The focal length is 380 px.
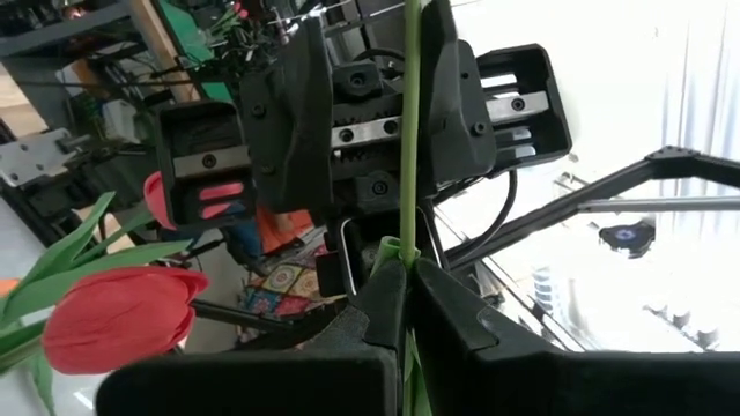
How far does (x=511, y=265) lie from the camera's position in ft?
12.49

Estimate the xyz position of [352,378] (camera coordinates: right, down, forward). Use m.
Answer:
(-0.002, 0.016, 0.035)

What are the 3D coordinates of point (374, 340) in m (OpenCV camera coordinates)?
(0.000, 0.021, 0.061)

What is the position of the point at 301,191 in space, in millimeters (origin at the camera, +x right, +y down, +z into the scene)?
(-29, -8, 148)

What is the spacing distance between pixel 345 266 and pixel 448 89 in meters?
0.09

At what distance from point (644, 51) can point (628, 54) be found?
11.0 cm

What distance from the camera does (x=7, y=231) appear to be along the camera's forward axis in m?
0.45

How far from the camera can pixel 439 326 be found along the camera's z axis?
0.240 feet

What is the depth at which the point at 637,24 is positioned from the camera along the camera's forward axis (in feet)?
6.81

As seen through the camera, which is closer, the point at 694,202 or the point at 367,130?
the point at 367,130

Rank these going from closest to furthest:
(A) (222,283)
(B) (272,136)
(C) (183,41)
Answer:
(B) (272,136) < (C) (183,41) < (A) (222,283)

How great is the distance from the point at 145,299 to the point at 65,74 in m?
2.30

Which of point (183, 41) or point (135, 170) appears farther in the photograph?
point (183, 41)

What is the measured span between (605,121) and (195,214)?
9.661ft

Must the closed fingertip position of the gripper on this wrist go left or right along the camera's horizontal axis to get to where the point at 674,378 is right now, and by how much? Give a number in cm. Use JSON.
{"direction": "right", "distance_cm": 1.8}

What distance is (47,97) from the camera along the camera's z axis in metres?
1.67

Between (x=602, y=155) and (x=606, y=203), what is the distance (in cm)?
228.4

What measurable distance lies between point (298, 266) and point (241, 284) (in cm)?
60.2

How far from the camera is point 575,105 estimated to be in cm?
272.8

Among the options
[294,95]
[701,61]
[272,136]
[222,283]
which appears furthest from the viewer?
[222,283]

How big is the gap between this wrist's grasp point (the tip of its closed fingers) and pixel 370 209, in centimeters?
6.9

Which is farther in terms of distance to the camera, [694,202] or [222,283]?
[222,283]

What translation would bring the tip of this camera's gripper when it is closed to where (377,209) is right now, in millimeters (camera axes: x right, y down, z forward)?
(-8, -20, 65)

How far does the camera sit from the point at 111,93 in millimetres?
1809

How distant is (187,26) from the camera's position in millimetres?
1957

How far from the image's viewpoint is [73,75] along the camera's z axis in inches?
71.64

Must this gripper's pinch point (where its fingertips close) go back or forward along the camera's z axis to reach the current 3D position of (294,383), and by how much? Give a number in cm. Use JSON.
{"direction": "back", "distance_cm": 7.4}
